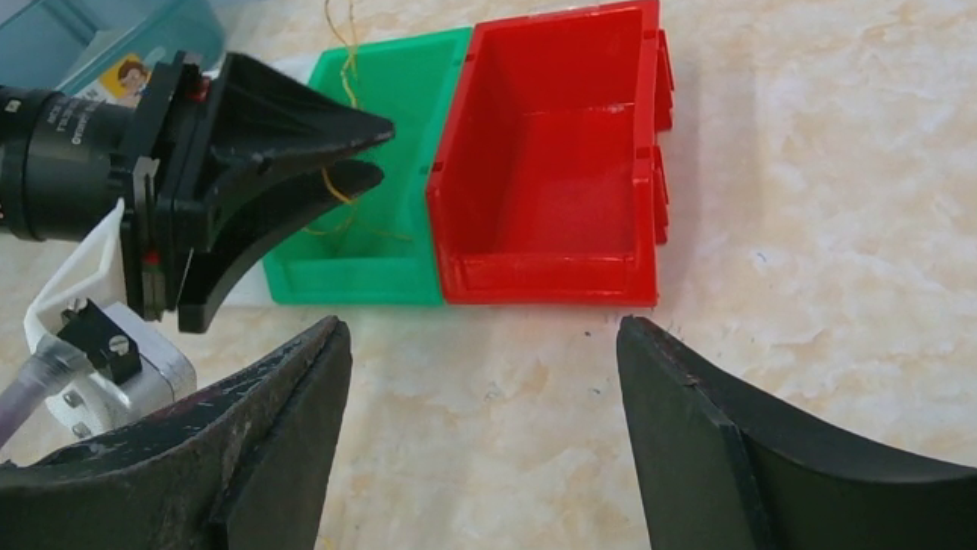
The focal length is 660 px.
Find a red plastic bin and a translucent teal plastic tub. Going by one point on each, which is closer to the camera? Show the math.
Red plastic bin: pixel (544, 185), depth: about 43.7 cm
Translucent teal plastic tub: pixel (67, 56), depth: about 80.2 cm
Compare the depths: 43.7 < 80.2
Closer to the camera: red plastic bin
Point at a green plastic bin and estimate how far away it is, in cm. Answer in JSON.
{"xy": [362, 262], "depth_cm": 38.9}
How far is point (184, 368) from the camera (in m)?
0.208
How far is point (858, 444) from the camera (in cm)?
7.8
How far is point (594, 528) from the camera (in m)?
0.307
